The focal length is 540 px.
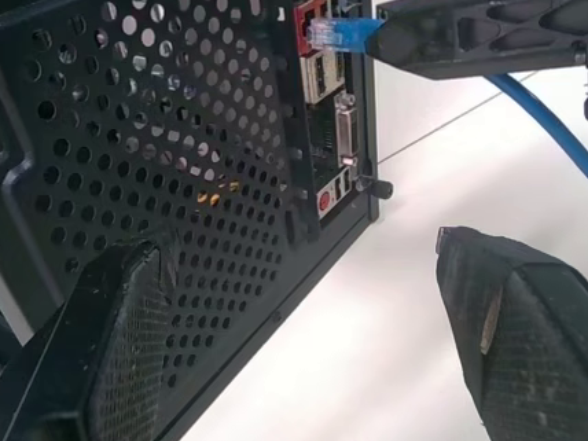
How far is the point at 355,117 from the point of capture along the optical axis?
9.70 inches

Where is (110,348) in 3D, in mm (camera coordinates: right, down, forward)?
(-22, 16, 66)

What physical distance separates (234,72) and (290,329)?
0.119 metres

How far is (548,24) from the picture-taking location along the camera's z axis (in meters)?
0.142

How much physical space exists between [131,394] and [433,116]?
33.5 centimetres

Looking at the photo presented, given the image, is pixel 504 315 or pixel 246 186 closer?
pixel 504 315

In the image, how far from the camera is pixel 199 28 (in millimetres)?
158

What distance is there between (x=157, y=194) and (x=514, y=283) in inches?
4.54

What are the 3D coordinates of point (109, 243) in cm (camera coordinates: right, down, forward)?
(-5.3, 0.7, 15.3)

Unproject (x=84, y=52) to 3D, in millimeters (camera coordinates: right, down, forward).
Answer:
(-52, -42, 130)

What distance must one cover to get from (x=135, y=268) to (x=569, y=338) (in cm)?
5.9

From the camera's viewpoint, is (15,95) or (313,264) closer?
(15,95)

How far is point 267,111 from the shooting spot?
196 millimetres

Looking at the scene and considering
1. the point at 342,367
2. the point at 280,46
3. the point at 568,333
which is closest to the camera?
the point at 568,333

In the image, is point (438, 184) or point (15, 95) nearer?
point (15, 95)

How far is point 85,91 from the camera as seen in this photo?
0.134 meters

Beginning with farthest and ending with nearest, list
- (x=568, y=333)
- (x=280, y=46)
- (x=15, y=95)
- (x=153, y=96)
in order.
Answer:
1. (x=280, y=46)
2. (x=153, y=96)
3. (x=15, y=95)
4. (x=568, y=333)

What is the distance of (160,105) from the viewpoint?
0.507 ft

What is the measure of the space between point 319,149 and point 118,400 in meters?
0.181

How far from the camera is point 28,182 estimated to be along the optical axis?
12.7 cm

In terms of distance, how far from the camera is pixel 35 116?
4.87 inches

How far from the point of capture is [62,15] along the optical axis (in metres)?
0.123

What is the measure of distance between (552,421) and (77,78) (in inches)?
4.77
